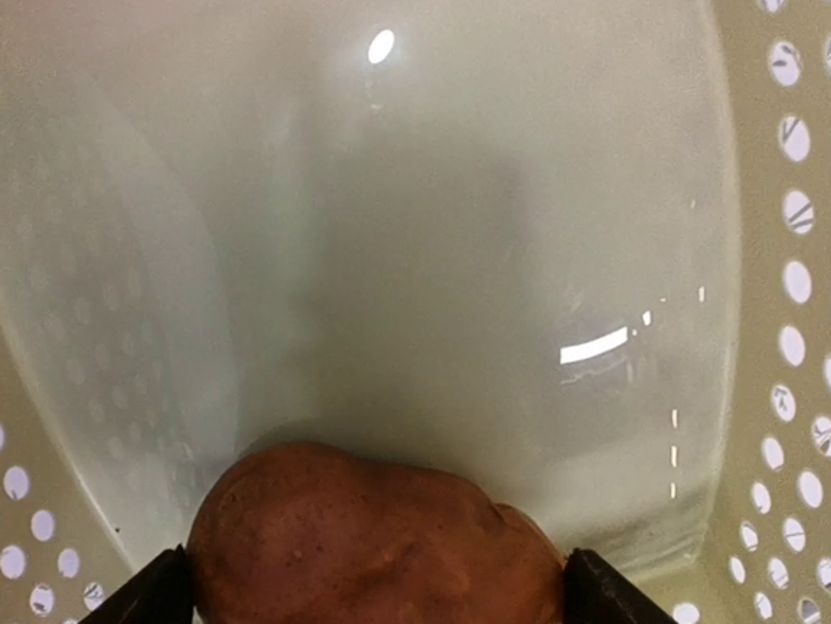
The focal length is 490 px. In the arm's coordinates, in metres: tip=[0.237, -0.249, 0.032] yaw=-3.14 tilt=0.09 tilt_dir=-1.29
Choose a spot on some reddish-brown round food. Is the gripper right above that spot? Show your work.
Reddish-brown round food: at (346, 569)
Where the gripper would land: (377, 580)
Gap right in the image: about -0.005 m
Gap up in the image: about 0.012 m
Image right, in the arm's axes = (cos(yaw), sin(yaw)) = (cos(-3.14), sin(-3.14)) = (-1.000, -0.002)
Image up, in the arm's axes = (-sin(yaw), cos(yaw)) = (0.002, -1.000)
Move = gap right * image right + gap up * image up = -0.005 * (-1.000, -0.002) + 0.012 * (0.002, -1.000) = (0.005, -0.012) m
Goal = tip + move = (0.237, -0.249) + (0.005, -0.012) = (0.242, -0.261) m
Distance to move = sqrt(0.005^2 + (-0.012)^2) = 0.013 m
Lined up (within 0.02 m)? 0.013 < 0.02, so yes
